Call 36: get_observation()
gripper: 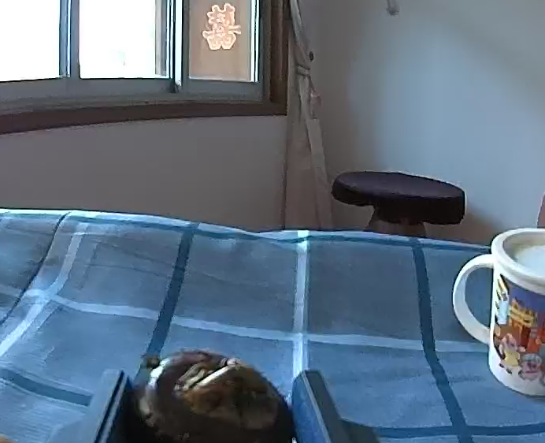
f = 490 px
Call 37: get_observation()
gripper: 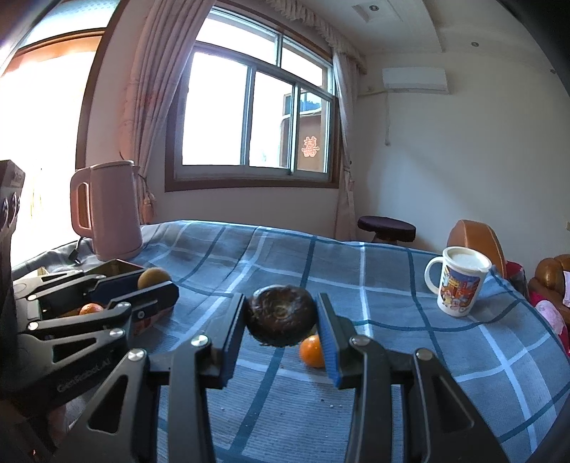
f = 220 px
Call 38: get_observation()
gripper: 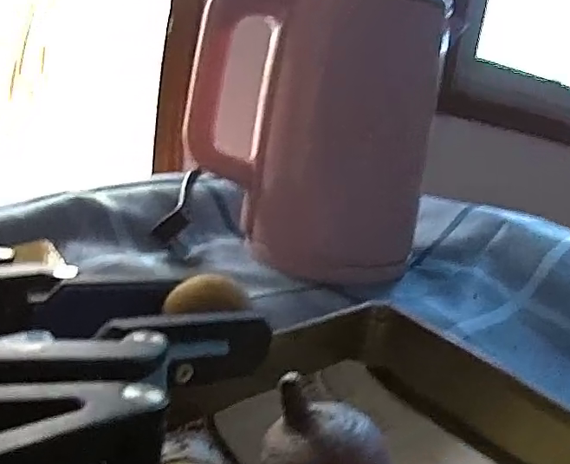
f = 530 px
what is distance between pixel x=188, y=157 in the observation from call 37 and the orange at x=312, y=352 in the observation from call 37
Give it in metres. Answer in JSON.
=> {"value_m": 1.39}
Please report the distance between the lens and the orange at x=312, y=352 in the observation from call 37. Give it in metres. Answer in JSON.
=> {"value_m": 0.19}
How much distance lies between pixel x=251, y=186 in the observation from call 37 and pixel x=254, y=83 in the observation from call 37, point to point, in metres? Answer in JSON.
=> {"value_m": 0.85}
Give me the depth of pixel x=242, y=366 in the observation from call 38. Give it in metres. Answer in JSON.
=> {"value_m": 0.14}
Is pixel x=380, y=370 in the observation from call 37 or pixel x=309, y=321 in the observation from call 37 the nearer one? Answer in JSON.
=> {"value": "pixel x=380, y=370 in the observation from call 37"}
